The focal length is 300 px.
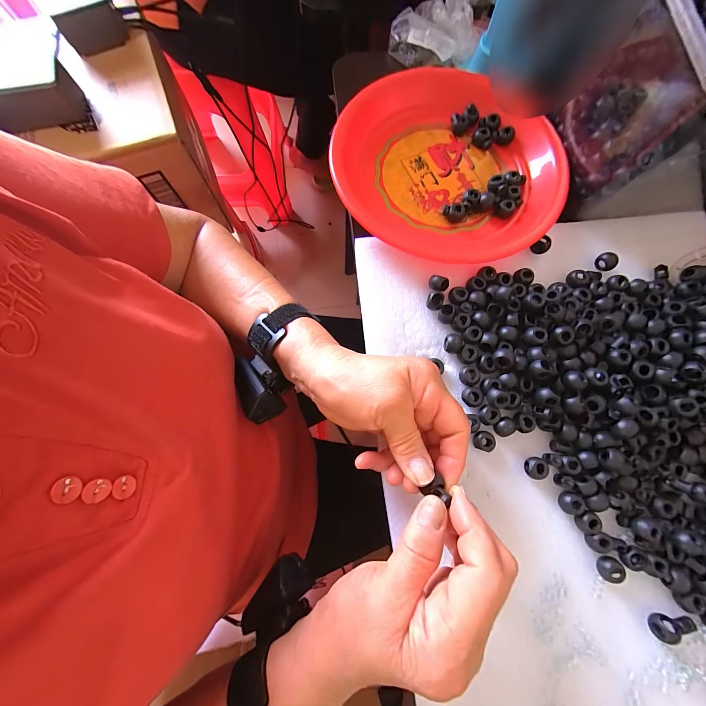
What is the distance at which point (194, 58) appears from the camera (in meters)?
0.60

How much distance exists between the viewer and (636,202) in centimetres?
28.8

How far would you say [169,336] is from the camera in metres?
0.21

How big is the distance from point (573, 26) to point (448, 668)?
1.801ft

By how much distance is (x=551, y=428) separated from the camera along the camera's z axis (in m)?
0.25

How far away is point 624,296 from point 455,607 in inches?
11.95

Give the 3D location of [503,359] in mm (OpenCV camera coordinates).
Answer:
(127, 5, 254)

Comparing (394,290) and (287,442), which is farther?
(287,442)

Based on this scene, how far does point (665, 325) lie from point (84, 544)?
438 millimetres

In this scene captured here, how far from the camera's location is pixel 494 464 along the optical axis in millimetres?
256

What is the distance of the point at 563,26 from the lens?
313mm

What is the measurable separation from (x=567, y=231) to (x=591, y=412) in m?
0.18

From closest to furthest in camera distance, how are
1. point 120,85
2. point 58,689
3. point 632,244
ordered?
point 58,689, point 632,244, point 120,85

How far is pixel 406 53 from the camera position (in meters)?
0.34

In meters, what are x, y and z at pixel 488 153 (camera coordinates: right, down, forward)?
(0.146, -0.215, 0.323)

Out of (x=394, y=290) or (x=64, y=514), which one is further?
(x=394, y=290)

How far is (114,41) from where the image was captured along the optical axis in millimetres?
434

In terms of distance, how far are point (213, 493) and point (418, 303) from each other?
226 millimetres

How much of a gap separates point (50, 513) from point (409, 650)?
18.5 cm

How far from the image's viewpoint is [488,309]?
0.27 metres

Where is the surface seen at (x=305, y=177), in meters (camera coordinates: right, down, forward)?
(-0.175, -0.642, 1.100)

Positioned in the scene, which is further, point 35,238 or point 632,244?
point 632,244

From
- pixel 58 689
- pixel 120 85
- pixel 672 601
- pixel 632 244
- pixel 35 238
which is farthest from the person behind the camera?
pixel 120 85
